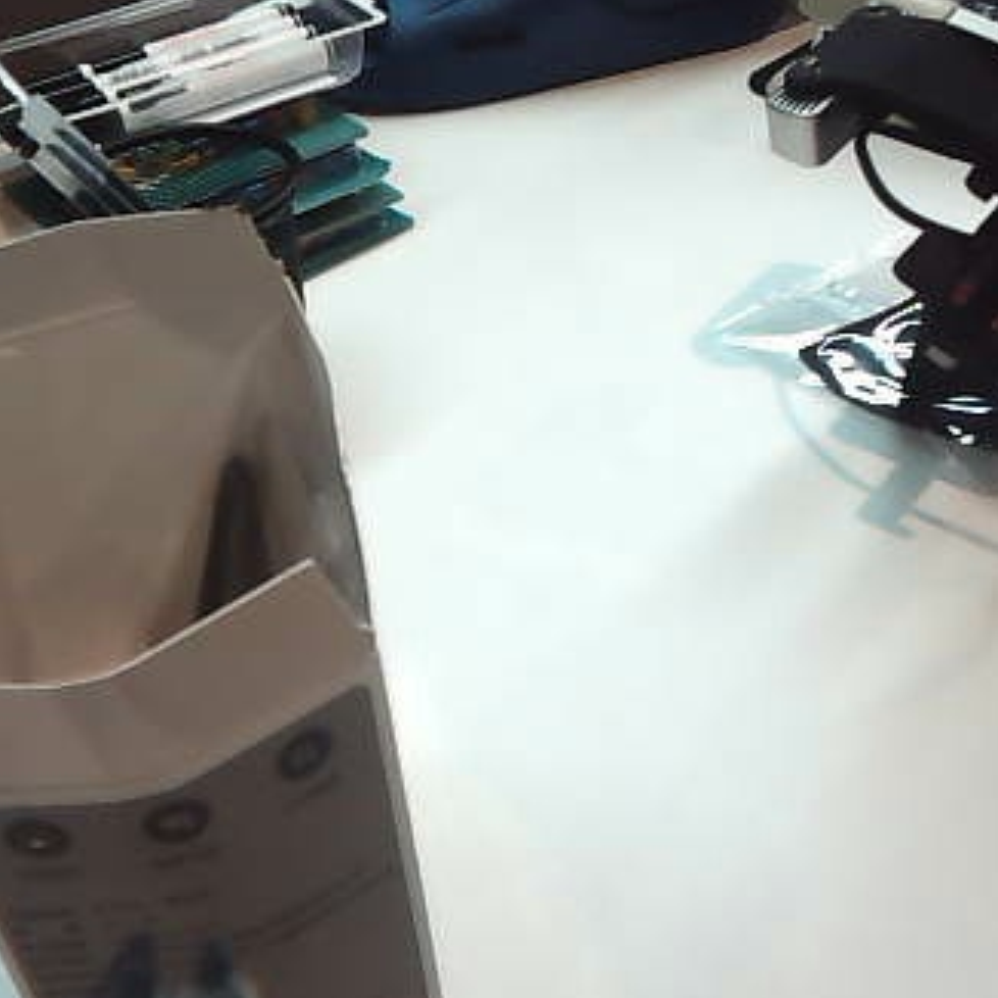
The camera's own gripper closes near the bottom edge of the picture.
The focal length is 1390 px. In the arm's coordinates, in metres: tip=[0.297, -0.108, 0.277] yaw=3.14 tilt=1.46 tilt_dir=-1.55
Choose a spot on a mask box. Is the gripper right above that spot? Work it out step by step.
Mask box: at (127, 705)
Spot straight below the gripper: below the picture
Gap right in the picture ~ -0.029 m
Gap up in the picture ~ 0.089 m
Picture right, in the arm's axes = (cos(yaw), sin(yaw)) = (cos(3.14), sin(3.14)) = (-1.000, 0.002)
Picture up, in the arm's axes = (-sin(yaw), cos(yaw)) = (-0.002, -1.000)
Move = gap right * picture right + gap up * picture up = -0.029 * (-1.000, 0.002) + 0.089 * (-0.002, -1.000) = (0.029, -0.089) m
Target = tip + move = (0.297, -0.108) + (0.029, -0.089) = (0.326, -0.197) m
Length of the move = sqrt(0.029**2 + (-0.089)**2) = 0.094 m
Lined up (within 0.02 m)? 0.094 >= 0.02, so no
